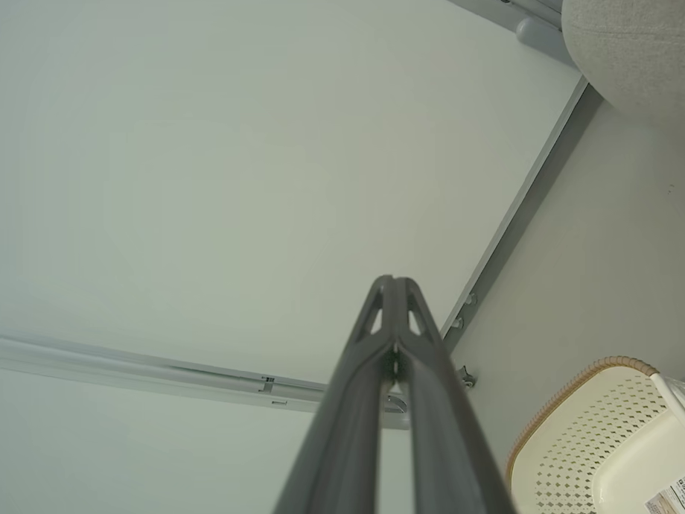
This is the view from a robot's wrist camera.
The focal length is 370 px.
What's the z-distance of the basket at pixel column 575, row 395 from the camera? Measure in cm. 41.0 cm
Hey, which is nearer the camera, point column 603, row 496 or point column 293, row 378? point column 603, row 496
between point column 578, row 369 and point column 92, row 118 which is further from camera point column 92, row 118
